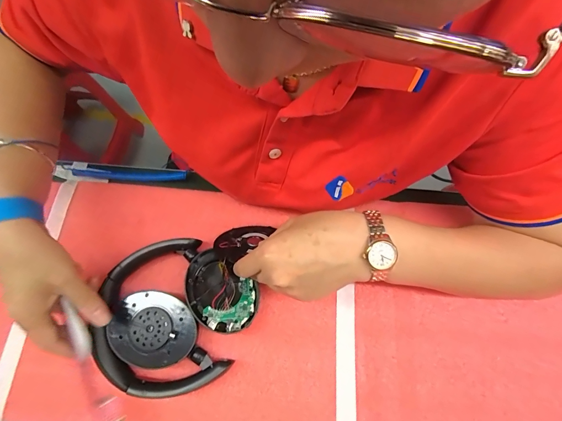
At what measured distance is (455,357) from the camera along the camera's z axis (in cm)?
32.8

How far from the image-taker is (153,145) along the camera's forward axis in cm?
134.3

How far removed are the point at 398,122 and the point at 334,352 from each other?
237mm

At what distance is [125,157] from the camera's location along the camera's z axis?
1193 mm

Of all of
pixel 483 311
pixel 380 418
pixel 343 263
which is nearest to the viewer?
pixel 343 263

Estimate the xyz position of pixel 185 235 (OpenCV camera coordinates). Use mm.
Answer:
(-117, 31, 384)

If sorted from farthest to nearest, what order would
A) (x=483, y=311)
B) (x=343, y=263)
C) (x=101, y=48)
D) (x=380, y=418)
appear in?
(x=483, y=311), (x=380, y=418), (x=101, y=48), (x=343, y=263)

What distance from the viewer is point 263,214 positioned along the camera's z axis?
1.261 feet

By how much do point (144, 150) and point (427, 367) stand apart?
4.197 ft

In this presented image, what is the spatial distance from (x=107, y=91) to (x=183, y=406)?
1.076 m

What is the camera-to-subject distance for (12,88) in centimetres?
32.3

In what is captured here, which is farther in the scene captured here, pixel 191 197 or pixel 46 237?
pixel 191 197

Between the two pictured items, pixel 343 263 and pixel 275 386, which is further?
pixel 275 386

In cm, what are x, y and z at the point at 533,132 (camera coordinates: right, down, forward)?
(18.4, -5.7, 22.8)

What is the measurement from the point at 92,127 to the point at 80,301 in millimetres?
948

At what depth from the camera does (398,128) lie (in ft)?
0.796

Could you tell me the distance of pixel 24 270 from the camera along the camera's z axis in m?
0.260

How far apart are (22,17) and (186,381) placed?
365 mm

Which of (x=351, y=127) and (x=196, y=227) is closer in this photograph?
(x=351, y=127)

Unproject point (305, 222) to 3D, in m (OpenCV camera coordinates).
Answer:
(0.020, 0.010, 0.264)

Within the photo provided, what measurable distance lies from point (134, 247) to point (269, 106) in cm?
24.8

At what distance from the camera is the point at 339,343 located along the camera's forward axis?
0.331m

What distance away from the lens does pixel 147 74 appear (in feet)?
0.893
